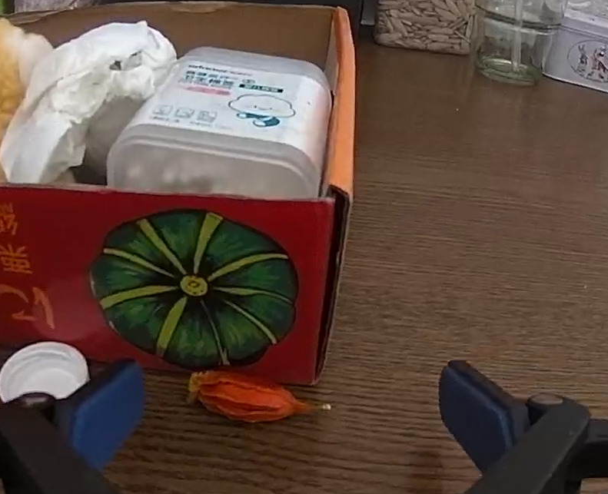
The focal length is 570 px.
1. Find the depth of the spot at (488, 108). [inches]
16
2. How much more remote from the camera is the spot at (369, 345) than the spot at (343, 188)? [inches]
2
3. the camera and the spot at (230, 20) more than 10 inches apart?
yes
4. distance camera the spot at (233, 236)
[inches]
6
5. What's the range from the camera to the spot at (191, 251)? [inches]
6
